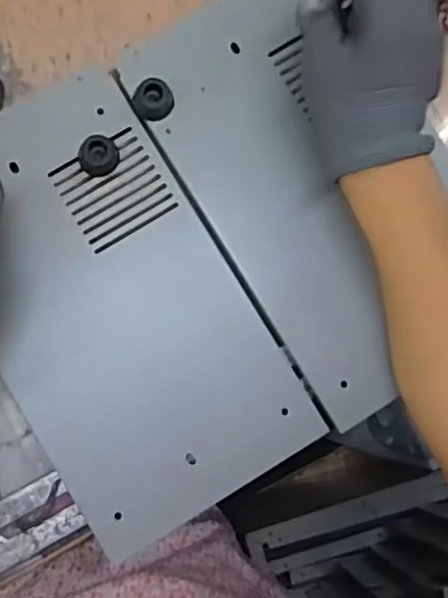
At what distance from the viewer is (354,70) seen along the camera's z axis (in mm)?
345

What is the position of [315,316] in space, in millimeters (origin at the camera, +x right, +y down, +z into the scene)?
(56, 12, 415)

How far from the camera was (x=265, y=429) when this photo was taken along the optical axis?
392 millimetres

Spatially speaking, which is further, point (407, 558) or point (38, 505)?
point (407, 558)

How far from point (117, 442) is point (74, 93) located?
0.221 metres

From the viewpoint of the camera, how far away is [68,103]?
1.336 ft

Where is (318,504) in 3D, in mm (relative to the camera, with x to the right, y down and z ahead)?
(104, 230, 715)

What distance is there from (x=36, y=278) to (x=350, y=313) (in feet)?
0.634

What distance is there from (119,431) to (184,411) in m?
0.042

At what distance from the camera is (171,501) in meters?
0.382

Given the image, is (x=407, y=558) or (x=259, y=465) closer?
(x=259, y=465)

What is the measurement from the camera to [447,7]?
1.482ft

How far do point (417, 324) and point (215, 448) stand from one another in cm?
13.7

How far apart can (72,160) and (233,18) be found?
0.134 metres

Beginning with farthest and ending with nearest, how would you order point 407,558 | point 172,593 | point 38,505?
point 407,558 > point 172,593 > point 38,505

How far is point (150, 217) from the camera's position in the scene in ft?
1.310

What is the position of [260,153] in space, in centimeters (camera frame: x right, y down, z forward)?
(2.2, -9.1, 41.9)

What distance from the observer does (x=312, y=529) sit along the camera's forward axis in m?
0.708

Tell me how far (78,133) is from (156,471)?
213 millimetres

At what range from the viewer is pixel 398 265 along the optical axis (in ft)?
1.220

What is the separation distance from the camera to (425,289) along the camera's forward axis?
36.6cm

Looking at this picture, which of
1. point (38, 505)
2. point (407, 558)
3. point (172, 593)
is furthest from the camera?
point (407, 558)
